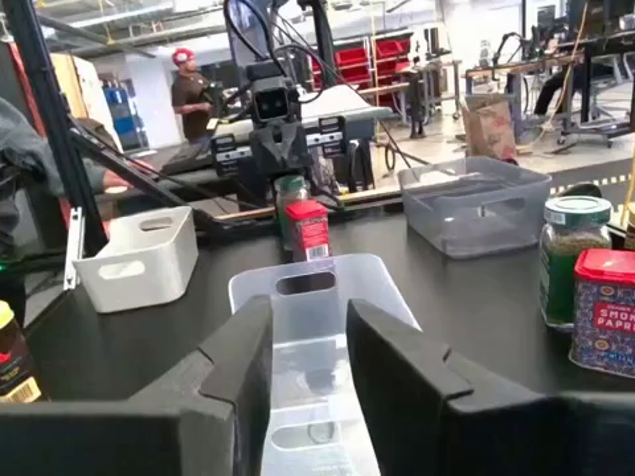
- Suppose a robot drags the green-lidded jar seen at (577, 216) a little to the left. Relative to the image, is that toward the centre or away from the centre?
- Toward the centre.
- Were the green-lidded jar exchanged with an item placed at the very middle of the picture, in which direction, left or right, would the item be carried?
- Right.
